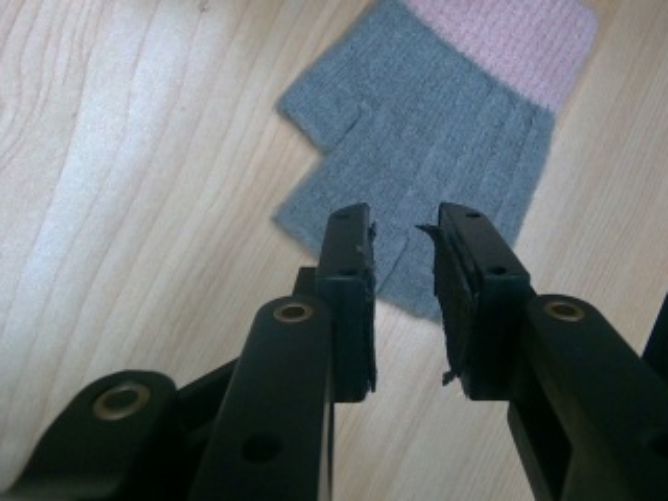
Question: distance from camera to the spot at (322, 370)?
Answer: 6.2 centimetres, roughly.

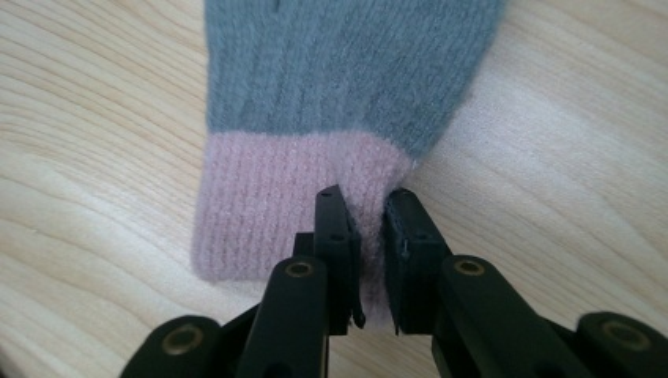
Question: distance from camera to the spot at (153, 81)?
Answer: 14.1 centimetres, roughly.

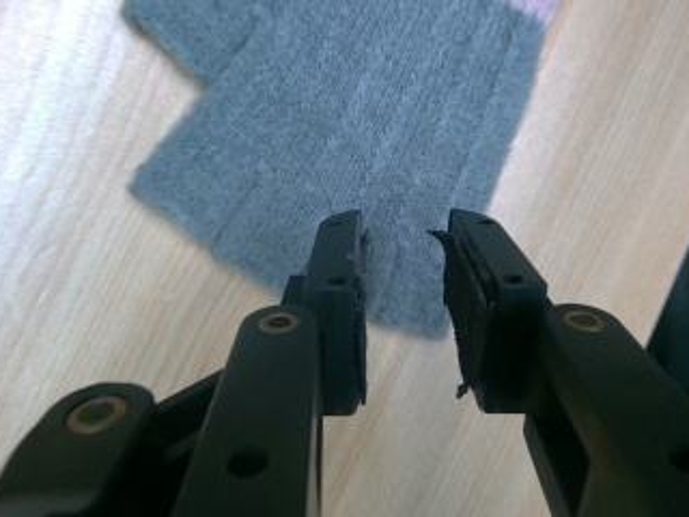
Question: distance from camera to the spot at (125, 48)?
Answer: 12.2 centimetres, roughly.

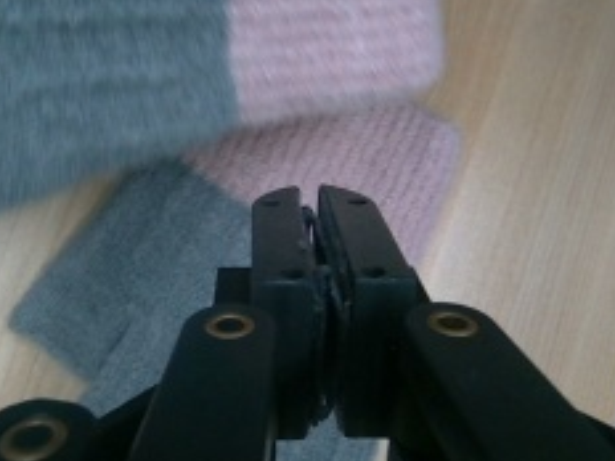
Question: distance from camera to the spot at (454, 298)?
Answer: 18.5 centimetres, roughly.

